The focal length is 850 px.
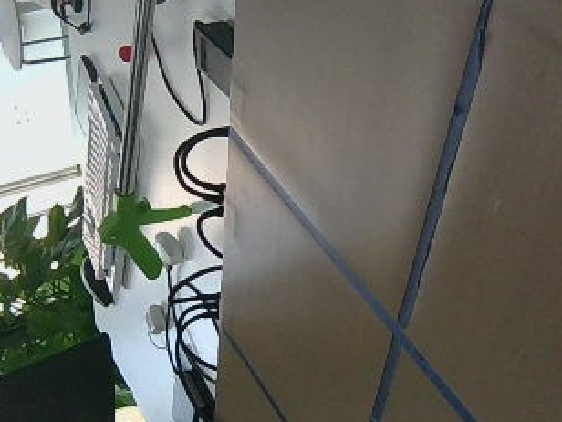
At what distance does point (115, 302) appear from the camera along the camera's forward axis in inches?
63.36

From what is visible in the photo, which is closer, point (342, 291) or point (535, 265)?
point (535, 265)

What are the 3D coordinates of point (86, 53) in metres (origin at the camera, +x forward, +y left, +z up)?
(1.277, 0.291, 0.235)

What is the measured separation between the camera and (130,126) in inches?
36.32

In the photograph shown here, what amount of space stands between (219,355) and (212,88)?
281mm

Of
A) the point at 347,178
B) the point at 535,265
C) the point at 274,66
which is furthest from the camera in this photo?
the point at 274,66

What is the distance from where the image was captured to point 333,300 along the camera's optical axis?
0.617 m

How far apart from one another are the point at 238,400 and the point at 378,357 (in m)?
0.328

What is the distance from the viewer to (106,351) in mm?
1062

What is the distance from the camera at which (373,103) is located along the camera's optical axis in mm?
500

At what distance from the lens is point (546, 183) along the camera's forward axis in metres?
0.393

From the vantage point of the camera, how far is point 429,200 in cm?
47.9

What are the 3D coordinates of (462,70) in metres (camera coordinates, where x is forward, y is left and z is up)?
(0.424, -0.090, 0.069)

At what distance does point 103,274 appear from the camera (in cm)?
151.6

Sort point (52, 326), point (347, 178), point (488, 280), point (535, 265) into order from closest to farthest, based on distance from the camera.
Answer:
point (535, 265), point (488, 280), point (347, 178), point (52, 326)

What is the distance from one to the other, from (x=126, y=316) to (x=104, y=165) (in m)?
0.391

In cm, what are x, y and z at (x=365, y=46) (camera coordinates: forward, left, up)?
(49.1, -4.9, 9.4)

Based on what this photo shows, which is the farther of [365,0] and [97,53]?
[97,53]

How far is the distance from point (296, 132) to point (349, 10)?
0.393 ft

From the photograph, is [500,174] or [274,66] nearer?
[500,174]

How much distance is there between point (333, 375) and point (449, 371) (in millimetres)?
159

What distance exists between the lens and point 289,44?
0.567 metres

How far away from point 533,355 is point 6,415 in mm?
778
